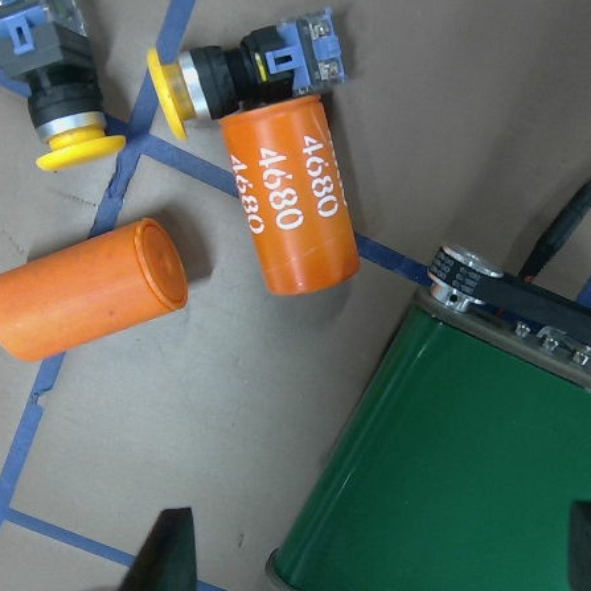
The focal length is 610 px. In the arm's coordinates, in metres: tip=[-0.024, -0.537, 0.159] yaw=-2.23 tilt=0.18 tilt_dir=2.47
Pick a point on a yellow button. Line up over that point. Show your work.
Yellow button: at (253, 72)
Going straight down, the gripper lands at: (354, 316)
Error right in the picture: about -0.042 m
Error up in the picture: about 0.119 m
Picture right, in the arm's axes = (cos(yaw), sin(yaw)) = (cos(-2.23), sin(-2.23)) = (-0.612, -0.790)
Picture up, in the arm's axes = (-sin(yaw), cos(yaw)) = (0.790, -0.612)
Move = error right * picture right + error up * picture up = -0.042 * (-0.612, -0.790) + 0.119 * (0.790, -0.612) = (0.120, -0.040) m
Goal = tip + move = (-0.024, -0.537) + (0.120, -0.040) = (0.096, -0.577) m
Distance to move = sqrt(0.120^2 + (-0.040)^2) = 0.126 m
Lined up to begin with (within 0.02 m)? 0.126 >= 0.02, so no
